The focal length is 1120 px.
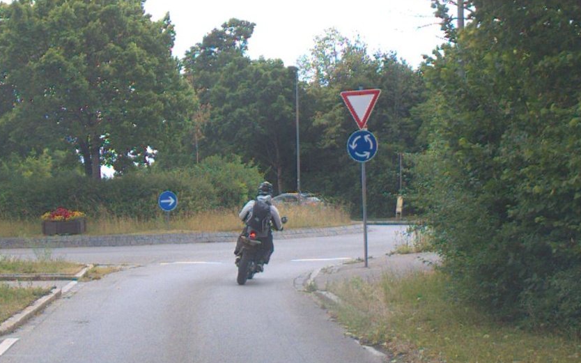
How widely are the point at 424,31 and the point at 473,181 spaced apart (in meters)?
2.62

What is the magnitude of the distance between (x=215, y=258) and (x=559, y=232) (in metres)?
16.5

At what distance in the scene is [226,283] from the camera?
20132mm

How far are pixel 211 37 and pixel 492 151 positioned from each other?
67.3 metres

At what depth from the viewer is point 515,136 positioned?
41.2 ft

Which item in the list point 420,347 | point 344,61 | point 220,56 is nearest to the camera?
point 420,347

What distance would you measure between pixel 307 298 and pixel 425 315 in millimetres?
3760

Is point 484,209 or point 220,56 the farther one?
point 220,56

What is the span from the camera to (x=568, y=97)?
1241 cm

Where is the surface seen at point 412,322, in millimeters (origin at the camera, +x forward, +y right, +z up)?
(13227, 1405, -1570)

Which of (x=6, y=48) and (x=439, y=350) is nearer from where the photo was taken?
(x=439, y=350)

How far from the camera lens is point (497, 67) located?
1434cm

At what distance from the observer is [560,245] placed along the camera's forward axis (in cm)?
1192

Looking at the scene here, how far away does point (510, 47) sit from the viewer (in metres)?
12.1

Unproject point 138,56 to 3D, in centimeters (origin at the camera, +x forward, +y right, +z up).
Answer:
(3568, -487, 380)

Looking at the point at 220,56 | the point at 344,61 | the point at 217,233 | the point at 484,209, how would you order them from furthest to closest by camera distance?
the point at 220,56 → the point at 344,61 → the point at 217,233 → the point at 484,209

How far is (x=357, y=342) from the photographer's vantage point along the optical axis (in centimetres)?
1233

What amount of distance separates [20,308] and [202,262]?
1206cm

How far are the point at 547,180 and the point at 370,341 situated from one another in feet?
8.03

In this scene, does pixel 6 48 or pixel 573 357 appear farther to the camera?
pixel 6 48

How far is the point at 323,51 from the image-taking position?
67192mm

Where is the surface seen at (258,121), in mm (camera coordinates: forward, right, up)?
(64228, -1858, 3253)

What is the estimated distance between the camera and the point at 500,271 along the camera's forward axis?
42.4ft
